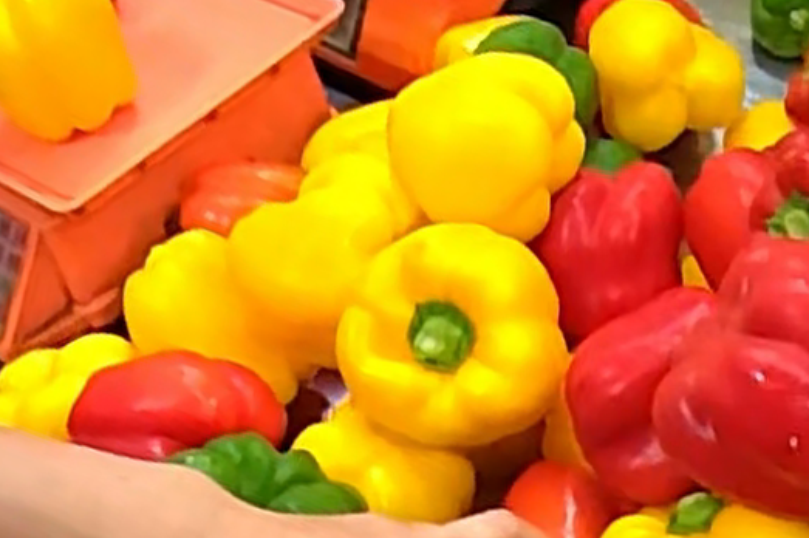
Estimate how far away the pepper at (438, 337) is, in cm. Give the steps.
Endpoints: (336, 341), (566, 341)
Real size ≈ 10.6 cm
Size in pixels = 566 - 336 = 230 px
Focal length ≈ 1150 px
Distance from the camera = focal length * real size / size in pixels = 1150 * 10.6 / 230 = 53.0 cm
